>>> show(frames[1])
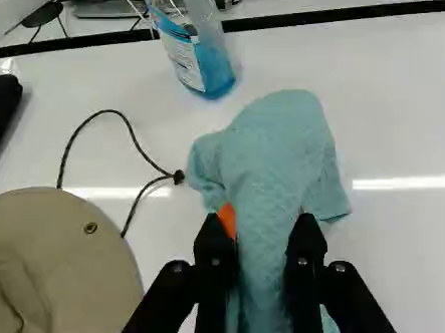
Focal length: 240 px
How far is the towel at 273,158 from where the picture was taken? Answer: 122 millimeters
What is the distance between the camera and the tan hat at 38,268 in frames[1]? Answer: 275 millimeters
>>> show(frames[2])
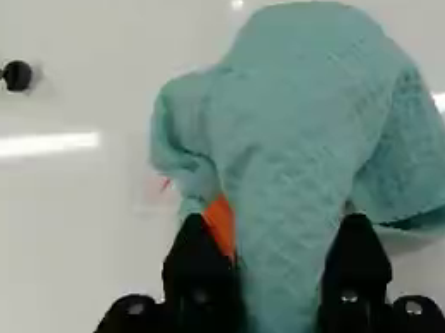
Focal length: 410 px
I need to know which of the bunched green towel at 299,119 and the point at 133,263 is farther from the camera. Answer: The point at 133,263
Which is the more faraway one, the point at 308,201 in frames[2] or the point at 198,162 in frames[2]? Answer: The point at 198,162 in frames[2]
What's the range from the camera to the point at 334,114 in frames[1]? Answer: 299 millimeters
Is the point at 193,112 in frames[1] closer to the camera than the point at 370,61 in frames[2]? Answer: No
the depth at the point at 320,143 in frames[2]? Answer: 115 millimeters
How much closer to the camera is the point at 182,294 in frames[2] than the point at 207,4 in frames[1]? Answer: 143 millimeters
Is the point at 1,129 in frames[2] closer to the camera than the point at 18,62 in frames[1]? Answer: Yes
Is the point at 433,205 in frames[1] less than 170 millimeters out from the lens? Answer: No
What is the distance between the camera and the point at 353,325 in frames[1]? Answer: 95 millimeters
